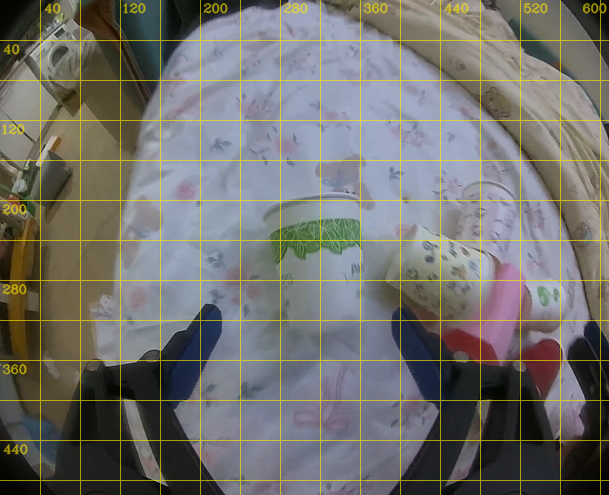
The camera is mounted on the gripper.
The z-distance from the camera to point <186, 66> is 22.5 cm.
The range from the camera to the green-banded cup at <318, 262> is 13.4 cm.
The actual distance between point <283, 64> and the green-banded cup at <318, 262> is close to 28.8 cm.
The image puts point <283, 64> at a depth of 25.3 cm.
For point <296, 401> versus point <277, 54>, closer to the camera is point <296, 401>.
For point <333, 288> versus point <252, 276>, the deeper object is point <252, 276>.
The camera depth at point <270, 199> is 20.2 cm.
